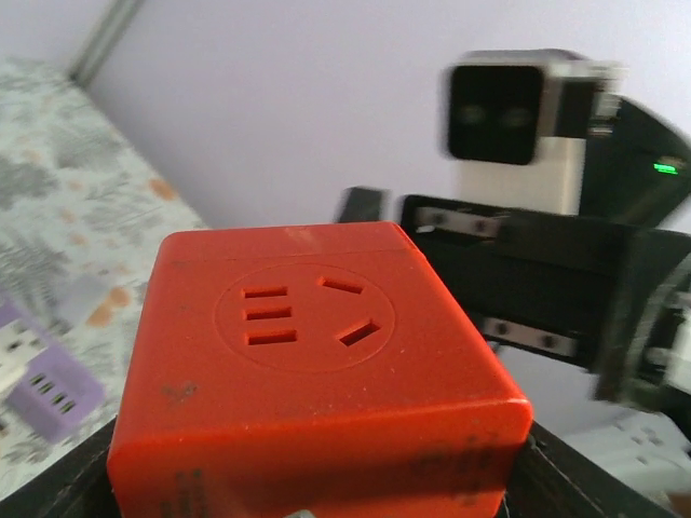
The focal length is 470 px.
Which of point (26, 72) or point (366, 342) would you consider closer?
point (366, 342)

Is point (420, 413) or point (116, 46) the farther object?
point (116, 46)

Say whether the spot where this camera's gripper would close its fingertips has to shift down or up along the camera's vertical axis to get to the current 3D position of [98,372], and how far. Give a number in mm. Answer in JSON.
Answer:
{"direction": "down", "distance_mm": 72}

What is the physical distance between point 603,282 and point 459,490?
0.507ft

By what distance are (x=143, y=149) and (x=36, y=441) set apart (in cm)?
55.9

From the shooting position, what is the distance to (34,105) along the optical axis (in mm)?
595

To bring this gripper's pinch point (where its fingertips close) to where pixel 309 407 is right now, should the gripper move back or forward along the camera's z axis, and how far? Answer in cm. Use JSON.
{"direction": "back", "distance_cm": 3.0}

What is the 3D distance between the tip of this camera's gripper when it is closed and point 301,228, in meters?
0.043

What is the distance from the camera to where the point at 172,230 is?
2.132ft

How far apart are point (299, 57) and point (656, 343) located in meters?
0.636

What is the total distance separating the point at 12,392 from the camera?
0.329m

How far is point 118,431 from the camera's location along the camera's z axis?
6.0 centimetres

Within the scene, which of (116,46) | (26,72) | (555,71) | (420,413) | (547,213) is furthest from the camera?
(116,46)

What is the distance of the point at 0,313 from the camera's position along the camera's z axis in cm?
34.7

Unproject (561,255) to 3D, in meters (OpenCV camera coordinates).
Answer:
(0.090, -0.002, 0.202)

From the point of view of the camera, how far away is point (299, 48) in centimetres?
68.6

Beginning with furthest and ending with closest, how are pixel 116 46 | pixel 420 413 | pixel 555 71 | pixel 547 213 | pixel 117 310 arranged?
1. pixel 116 46
2. pixel 117 310
3. pixel 547 213
4. pixel 555 71
5. pixel 420 413

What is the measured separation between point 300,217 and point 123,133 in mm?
343

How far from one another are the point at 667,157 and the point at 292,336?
244 millimetres

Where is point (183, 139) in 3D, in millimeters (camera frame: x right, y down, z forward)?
(-272, -199, 758)

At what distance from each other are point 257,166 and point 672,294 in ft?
2.139

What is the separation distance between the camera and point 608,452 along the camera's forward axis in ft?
1.522

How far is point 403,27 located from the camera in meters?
0.654

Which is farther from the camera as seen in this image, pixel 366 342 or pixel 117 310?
pixel 117 310

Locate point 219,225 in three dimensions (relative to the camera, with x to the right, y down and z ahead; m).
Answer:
(-0.216, -0.058, 0.786)

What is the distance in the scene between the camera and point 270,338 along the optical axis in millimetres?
77

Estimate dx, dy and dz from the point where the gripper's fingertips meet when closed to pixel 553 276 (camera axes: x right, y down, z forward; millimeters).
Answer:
(94, -27, 112)
